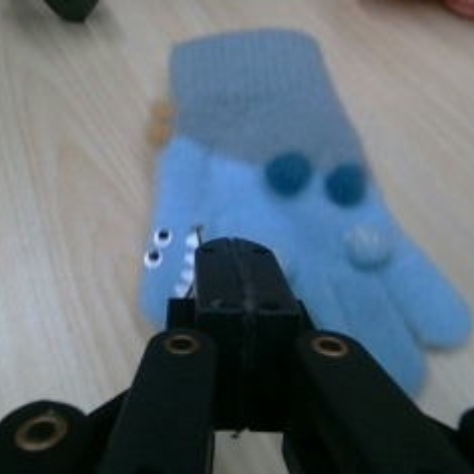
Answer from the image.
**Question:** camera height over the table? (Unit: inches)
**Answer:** The camera is at 5.0 in.

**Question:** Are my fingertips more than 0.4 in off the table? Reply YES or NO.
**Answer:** YES

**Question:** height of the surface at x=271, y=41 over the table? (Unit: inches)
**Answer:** Its height is 0.0 in.

